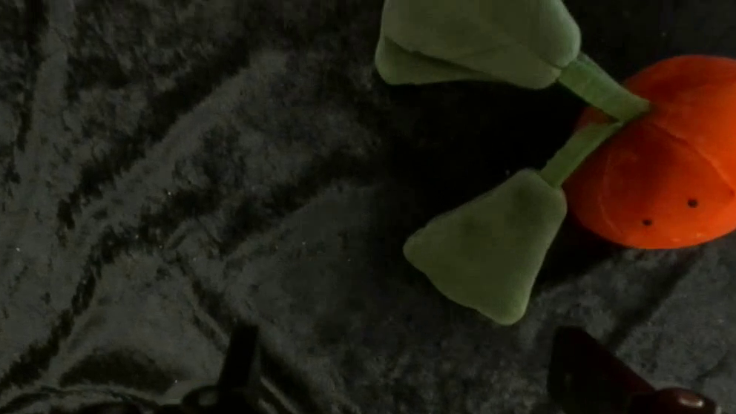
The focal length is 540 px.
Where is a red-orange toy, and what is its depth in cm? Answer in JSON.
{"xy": [681, 156], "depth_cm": 19.9}
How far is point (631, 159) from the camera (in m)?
0.21
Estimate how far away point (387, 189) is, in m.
0.28
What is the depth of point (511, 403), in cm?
29.9
